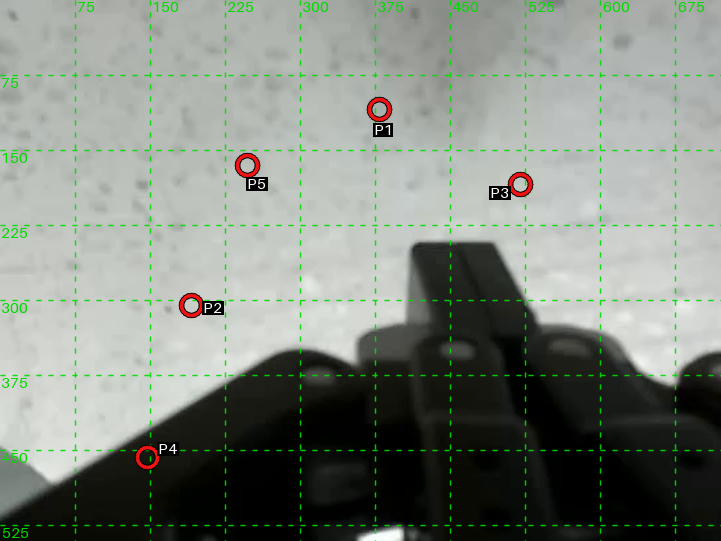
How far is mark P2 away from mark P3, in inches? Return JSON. {"answer_in": 3.1}
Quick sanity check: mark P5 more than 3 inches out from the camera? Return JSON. {"answer": true}
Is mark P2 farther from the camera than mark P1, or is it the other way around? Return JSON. {"answer": "mark P2"}
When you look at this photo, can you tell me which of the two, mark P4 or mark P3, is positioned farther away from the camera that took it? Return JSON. {"answer": "mark P3"}
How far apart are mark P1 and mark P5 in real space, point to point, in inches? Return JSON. {"answer_in": 1.1}
